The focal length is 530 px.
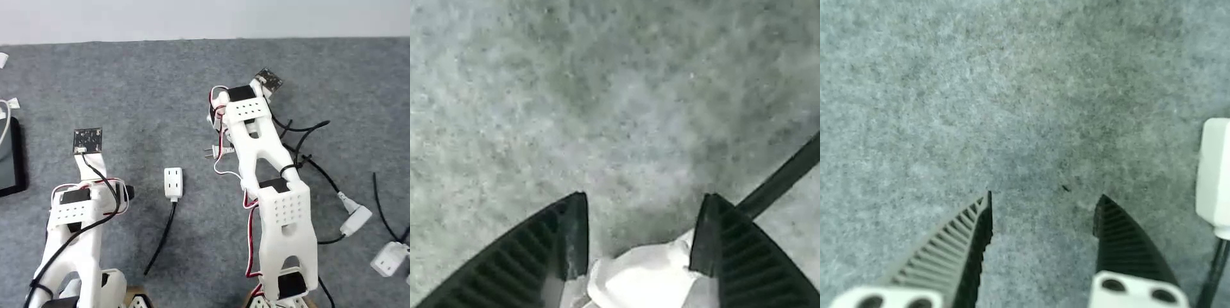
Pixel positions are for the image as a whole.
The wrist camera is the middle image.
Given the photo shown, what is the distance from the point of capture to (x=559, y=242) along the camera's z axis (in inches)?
4.38

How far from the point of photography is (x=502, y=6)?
0.131 meters

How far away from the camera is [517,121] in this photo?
5.55 inches

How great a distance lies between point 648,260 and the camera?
132 mm

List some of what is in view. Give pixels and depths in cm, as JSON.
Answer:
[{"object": "two-prong plug", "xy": [645, 290], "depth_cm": 13.4}]

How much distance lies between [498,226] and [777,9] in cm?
9.4

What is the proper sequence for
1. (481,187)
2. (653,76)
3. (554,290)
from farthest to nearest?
(481,187) → (653,76) → (554,290)

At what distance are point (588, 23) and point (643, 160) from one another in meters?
0.037

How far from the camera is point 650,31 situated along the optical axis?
0.124m

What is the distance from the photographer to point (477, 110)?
143 mm

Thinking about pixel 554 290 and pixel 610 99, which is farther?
pixel 610 99

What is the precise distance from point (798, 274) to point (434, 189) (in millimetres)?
102

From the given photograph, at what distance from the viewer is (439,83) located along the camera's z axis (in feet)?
0.466

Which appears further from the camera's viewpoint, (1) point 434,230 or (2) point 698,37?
(1) point 434,230

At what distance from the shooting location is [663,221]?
14.2 cm

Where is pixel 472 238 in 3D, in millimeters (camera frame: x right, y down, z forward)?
(-41, 24, 158)

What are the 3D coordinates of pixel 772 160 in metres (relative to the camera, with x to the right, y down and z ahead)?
(0.038, 0.002, 0.129)
